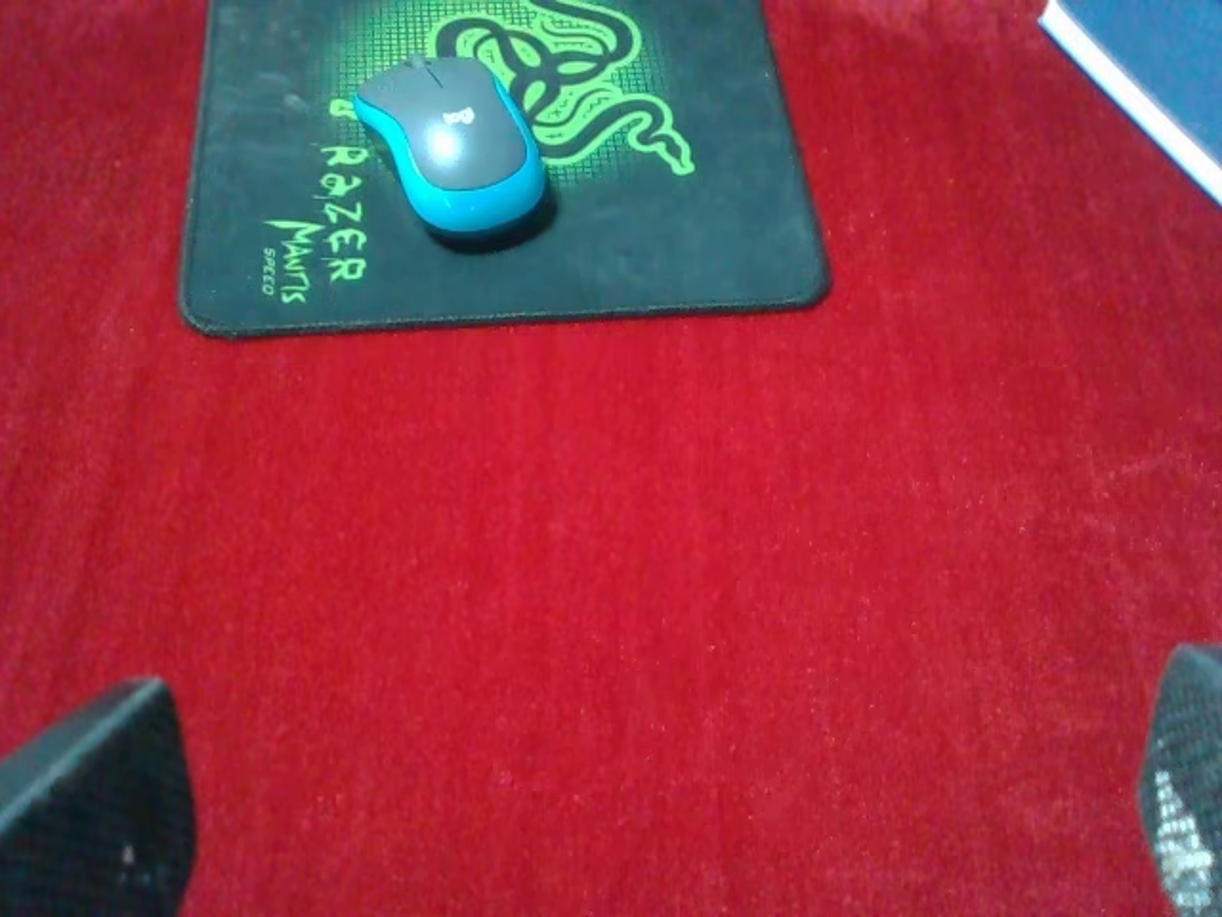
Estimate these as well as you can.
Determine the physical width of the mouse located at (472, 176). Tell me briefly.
Measured across, the mouse located at (472, 176) comes to 5.4 centimeters.
